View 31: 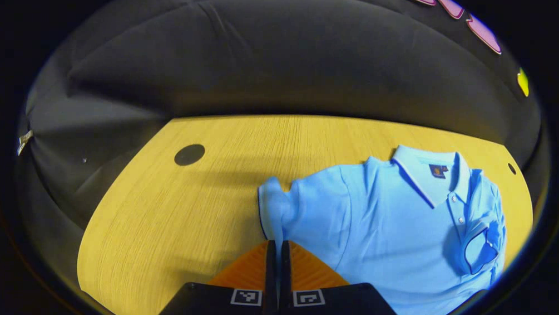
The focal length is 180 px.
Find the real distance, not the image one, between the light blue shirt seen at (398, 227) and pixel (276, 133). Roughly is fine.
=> 9 inches
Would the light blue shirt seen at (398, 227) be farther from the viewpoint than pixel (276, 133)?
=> no
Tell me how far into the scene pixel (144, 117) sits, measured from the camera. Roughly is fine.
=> 12 inches
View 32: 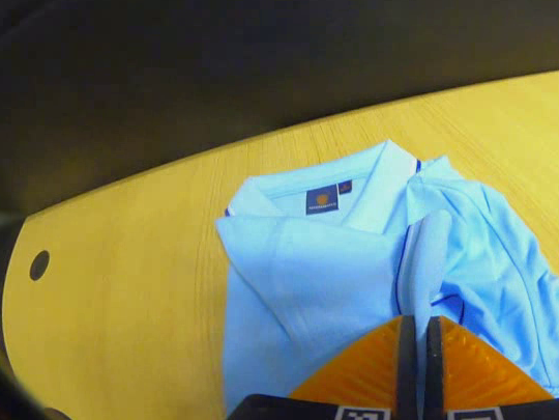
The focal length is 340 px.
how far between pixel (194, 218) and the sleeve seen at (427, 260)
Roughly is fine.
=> 9 inches
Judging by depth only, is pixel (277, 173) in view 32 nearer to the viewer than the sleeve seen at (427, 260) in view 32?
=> no
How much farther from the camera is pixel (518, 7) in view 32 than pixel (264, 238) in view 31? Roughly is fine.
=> 3 inches
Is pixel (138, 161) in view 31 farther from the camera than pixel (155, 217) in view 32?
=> no
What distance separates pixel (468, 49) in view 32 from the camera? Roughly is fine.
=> 11 inches
